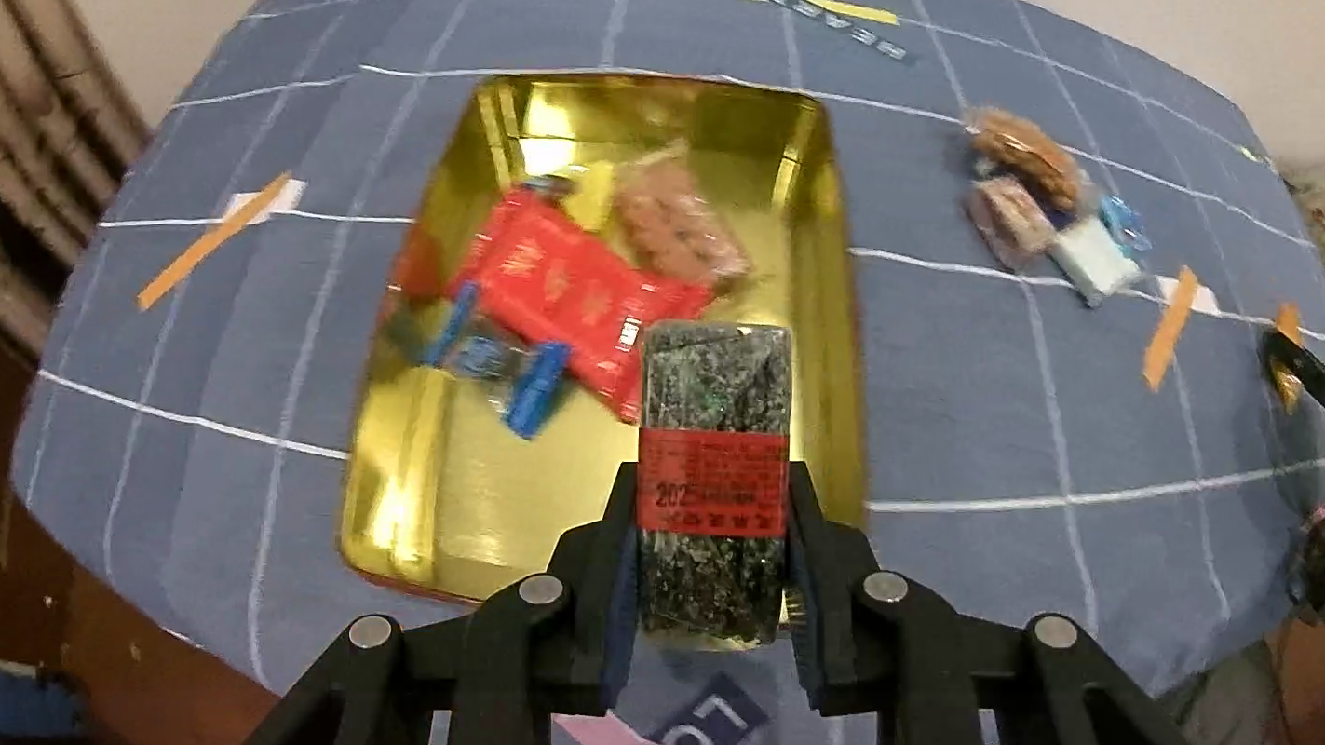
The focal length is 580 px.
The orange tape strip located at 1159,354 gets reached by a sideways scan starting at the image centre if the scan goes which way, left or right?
right
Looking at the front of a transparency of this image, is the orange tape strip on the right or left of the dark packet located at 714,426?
right
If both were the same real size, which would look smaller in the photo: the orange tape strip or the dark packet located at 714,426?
the orange tape strip
